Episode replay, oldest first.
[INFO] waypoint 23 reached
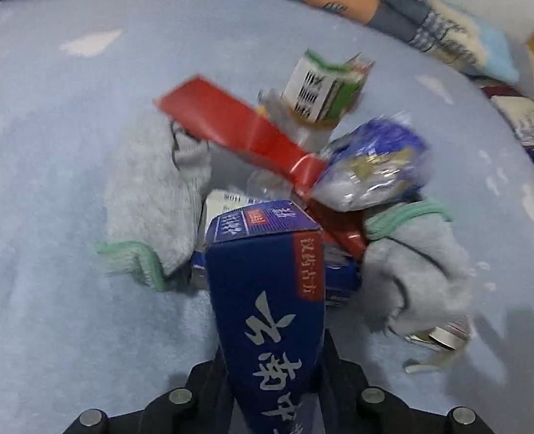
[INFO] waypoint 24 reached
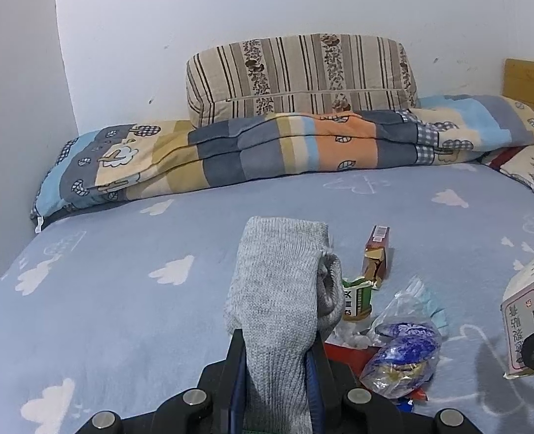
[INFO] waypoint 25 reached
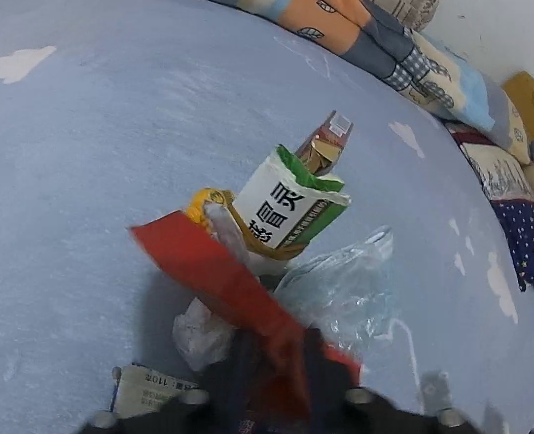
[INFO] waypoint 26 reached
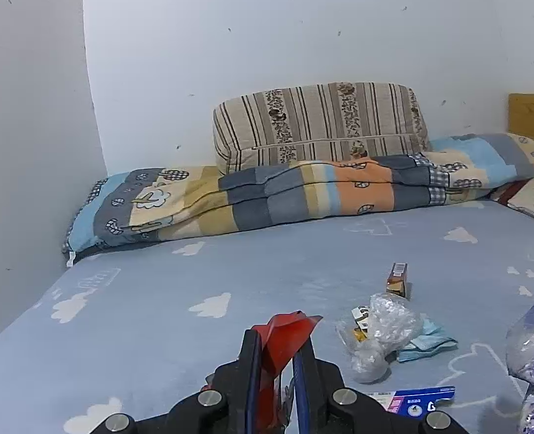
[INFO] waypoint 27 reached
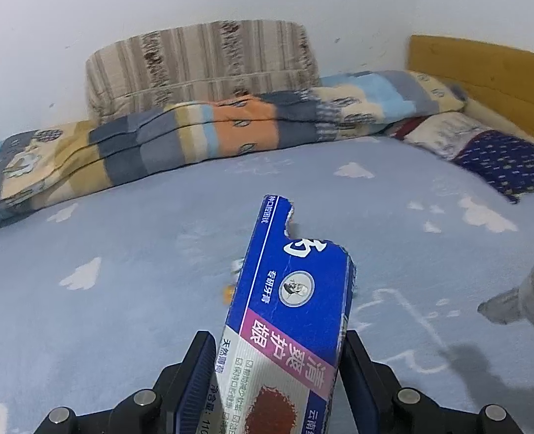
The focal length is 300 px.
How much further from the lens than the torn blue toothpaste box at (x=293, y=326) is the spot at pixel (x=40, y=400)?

Approximately 11 cm.

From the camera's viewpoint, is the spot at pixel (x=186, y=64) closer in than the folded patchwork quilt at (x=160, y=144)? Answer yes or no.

No

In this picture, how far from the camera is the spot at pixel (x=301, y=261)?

Depth: 12 cm.

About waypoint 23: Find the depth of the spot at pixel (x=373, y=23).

I'd estimate 57 cm.

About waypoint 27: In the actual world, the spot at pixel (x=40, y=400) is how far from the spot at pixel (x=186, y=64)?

Somewhere around 94 cm.

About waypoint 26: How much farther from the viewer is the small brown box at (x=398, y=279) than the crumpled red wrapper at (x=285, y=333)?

Estimated 29 cm.

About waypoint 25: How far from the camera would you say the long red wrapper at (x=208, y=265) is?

It's about 11 cm away.

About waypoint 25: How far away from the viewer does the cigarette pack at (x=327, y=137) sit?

Around 21 cm.

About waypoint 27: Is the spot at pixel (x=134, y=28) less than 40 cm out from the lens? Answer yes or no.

No

